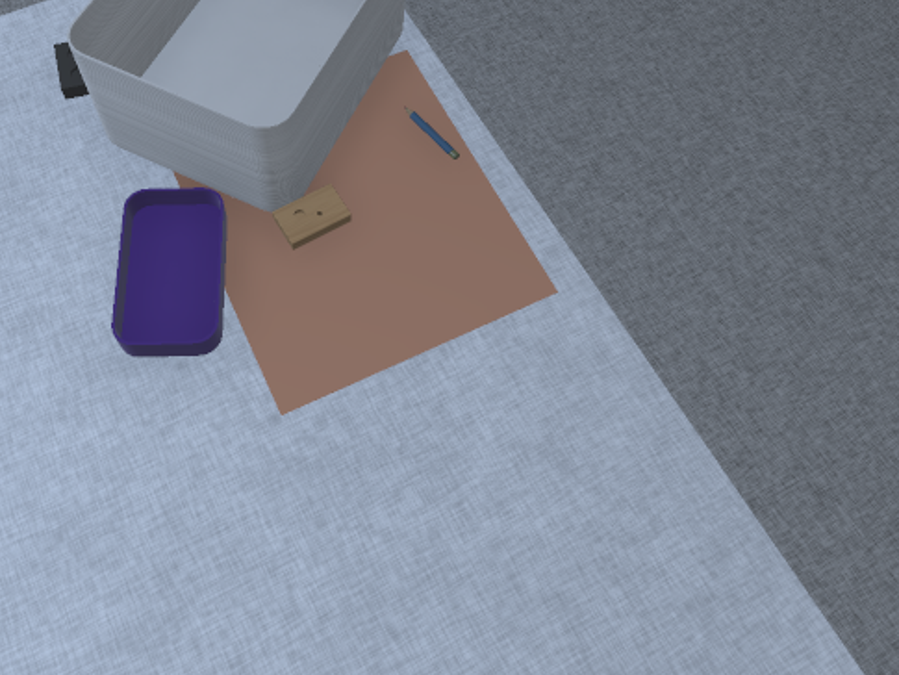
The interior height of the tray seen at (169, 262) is 28 mm.
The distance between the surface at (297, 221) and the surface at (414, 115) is 183 mm.
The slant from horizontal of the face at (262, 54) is 0°.
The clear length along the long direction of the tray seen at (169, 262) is 162 mm.
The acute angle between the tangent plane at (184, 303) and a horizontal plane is 0°.
